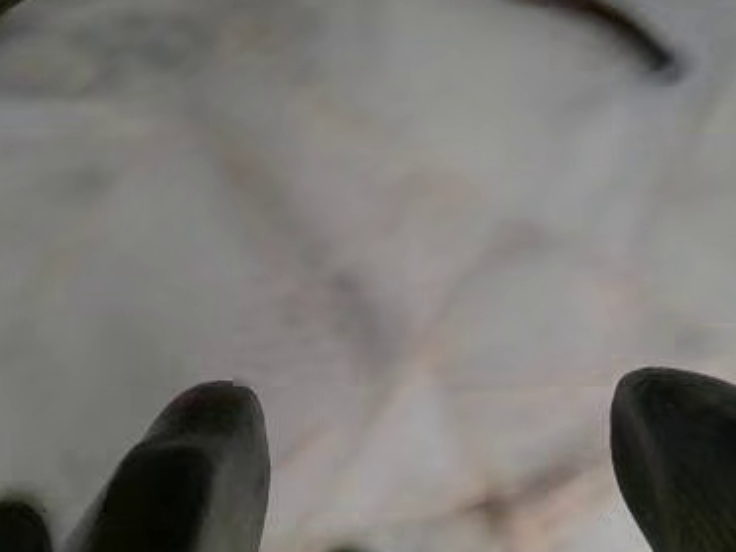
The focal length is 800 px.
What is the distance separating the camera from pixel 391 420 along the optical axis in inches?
25.72

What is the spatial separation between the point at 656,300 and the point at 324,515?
1.084 ft

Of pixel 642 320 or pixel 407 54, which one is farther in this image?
pixel 407 54

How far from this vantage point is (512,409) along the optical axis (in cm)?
65.2

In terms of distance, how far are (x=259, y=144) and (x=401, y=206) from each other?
0.487ft

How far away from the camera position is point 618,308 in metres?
0.67

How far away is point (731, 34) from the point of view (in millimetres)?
847

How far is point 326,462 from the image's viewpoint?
2.125ft

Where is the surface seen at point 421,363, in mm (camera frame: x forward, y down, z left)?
(663, 75, -44)

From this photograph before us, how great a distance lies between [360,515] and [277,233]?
0.831 ft

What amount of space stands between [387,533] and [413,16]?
487 millimetres

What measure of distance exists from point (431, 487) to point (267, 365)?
0.17 meters

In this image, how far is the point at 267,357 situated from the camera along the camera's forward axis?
26.45 inches

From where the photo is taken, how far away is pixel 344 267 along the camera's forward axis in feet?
2.27

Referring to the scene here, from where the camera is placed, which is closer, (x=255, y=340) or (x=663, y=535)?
(x=663, y=535)

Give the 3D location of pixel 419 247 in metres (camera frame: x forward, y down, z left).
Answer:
(0.692, -0.023, -0.044)

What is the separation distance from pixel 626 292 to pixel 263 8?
1.449 ft

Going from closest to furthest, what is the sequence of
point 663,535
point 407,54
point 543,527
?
point 663,535
point 543,527
point 407,54

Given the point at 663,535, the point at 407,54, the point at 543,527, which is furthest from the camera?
the point at 407,54

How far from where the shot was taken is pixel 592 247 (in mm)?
689

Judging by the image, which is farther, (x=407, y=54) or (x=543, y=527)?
(x=407, y=54)

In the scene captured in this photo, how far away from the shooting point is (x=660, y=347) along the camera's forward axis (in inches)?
26.01

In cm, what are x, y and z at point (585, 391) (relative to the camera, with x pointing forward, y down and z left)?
(65.3, 9.6, -17.9)
